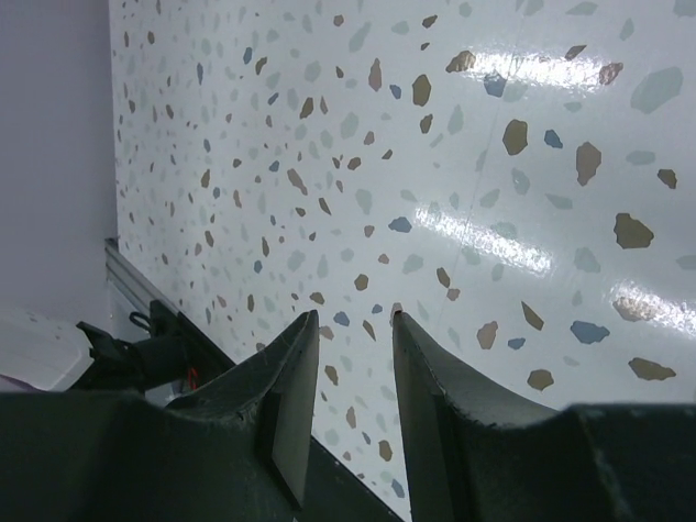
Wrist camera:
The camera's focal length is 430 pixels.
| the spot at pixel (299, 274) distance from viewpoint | 39.2 cm |
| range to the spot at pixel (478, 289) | 26.7 cm |
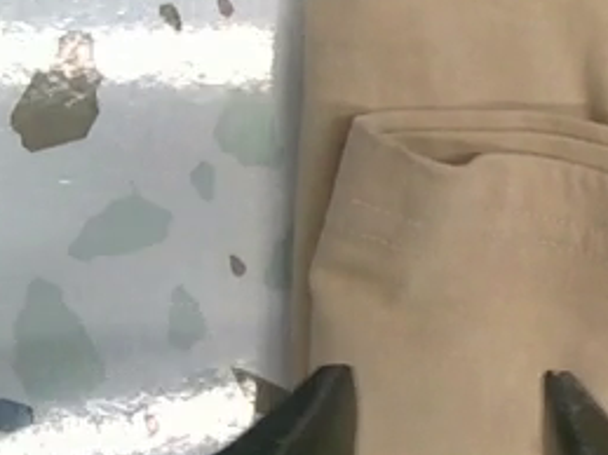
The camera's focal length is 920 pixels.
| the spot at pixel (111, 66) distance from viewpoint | 19.5 cm |
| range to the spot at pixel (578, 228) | 23.0 cm |
